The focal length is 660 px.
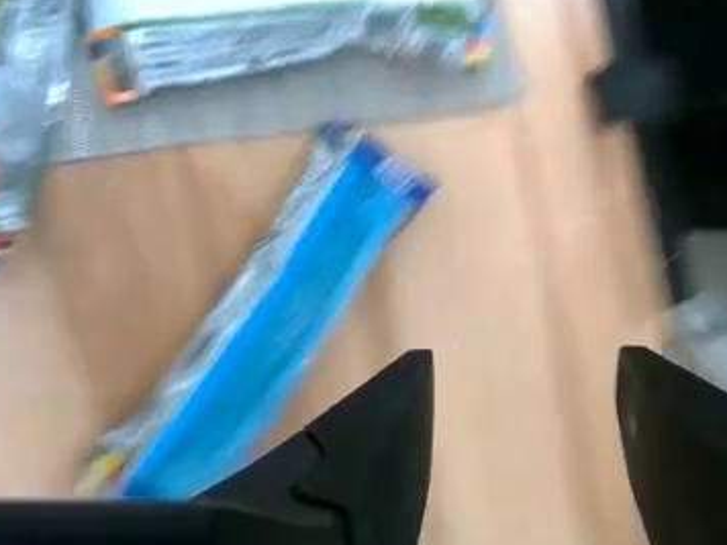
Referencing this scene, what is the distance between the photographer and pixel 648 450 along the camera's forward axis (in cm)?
8.6

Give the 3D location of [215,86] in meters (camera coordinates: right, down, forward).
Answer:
(-0.046, -0.059, 0.219)

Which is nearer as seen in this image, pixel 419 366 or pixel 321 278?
pixel 419 366

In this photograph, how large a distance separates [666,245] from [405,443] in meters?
0.259

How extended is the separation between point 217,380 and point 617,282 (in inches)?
7.02

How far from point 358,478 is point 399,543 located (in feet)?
0.064

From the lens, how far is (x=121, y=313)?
206 mm

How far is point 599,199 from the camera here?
0.282m

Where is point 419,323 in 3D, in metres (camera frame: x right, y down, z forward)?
(0.021, 0.019, 0.244)

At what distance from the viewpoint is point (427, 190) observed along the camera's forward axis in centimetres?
23.9

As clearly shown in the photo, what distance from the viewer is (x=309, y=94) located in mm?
231

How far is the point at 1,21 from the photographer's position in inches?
7.33

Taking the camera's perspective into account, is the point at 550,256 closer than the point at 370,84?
No

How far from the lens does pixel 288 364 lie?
21.0 cm

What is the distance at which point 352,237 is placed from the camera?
0.723 ft

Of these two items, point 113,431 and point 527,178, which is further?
point 527,178

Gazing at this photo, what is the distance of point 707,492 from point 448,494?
0.185m

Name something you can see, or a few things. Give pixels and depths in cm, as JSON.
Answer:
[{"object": "bright blue bar", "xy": [264, 333], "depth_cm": 20.7}]
